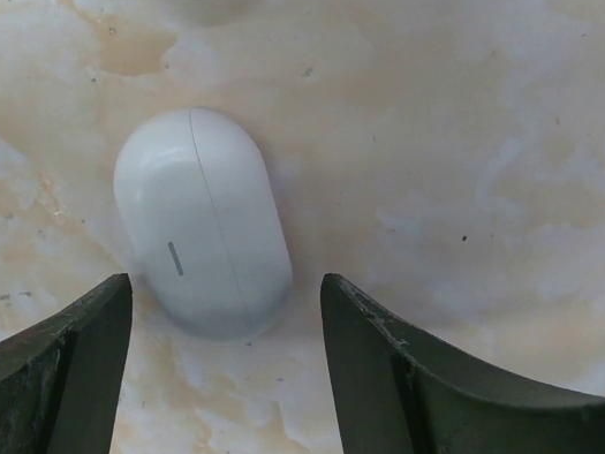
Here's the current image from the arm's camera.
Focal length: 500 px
the closed white case at (202, 221) z distance from camera: 12.7 cm
the point at (39, 122) distance from the point at (323, 439): 14.4 cm
the point at (39, 122) vs the point at (323, 439) closest: the point at (39, 122)
distance camera to the point at (100, 116): 13.1 cm
the point at (116, 134) distance from viewpoint: 13.3 cm
far object the point at (294, 433) vs the point at (403, 144): the point at (294, 433)
sensor-to-point at (333, 188) distance: 14.8 cm
